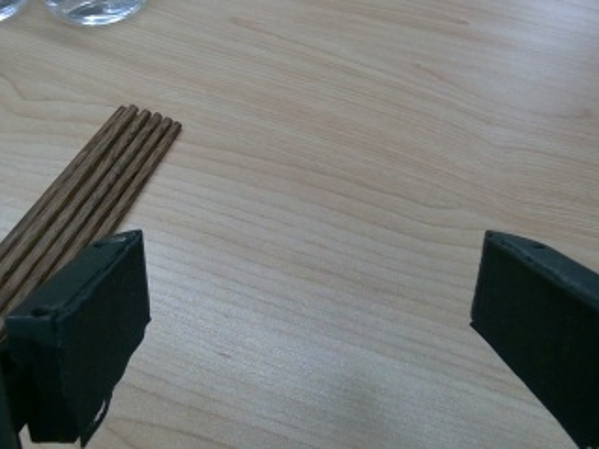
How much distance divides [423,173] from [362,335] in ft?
0.289

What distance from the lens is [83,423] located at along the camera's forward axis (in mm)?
65

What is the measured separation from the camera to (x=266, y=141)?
0.201 m

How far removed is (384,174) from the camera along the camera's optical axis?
196 mm

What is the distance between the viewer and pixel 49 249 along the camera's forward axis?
0.512 feet

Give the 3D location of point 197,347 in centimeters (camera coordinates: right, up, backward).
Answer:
(-3.7, -4.5, -14.6)

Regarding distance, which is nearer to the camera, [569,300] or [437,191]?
[569,300]

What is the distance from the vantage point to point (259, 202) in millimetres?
181

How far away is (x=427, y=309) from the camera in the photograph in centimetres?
16.3

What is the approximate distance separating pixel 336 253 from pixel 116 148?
112 millimetres

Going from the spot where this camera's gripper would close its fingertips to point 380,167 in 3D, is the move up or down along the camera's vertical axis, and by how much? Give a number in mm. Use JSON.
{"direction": "up", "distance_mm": 34}

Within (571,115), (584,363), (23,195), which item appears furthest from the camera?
(571,115)

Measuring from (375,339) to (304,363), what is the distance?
0.029 m

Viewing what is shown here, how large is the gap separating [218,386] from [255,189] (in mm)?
85

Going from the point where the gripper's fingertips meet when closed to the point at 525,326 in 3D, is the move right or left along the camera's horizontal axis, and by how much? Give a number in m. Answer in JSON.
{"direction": "right", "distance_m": 0.043}

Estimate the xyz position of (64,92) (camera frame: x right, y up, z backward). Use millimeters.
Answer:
(-124, 70, -206)

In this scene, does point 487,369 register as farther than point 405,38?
No

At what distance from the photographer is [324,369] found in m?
0.147

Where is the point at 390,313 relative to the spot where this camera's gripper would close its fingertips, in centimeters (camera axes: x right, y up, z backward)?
(3.3, -2.8, -4.8)

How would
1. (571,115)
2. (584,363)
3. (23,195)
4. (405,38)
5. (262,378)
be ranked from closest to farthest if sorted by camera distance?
(584,363) → (262,378) → (23,195) → (571,115) → (405,38)

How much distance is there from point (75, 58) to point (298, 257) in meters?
0.172

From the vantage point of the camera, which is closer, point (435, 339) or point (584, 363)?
point (584, 363)

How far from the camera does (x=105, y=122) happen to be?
0.633 feet

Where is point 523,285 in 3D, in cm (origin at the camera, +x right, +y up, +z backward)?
(4.4, -1.2, -8.4)

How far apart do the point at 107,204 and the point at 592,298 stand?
164mm

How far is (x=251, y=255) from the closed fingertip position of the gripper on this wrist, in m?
0.059

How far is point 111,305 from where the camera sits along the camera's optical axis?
7.4 cm
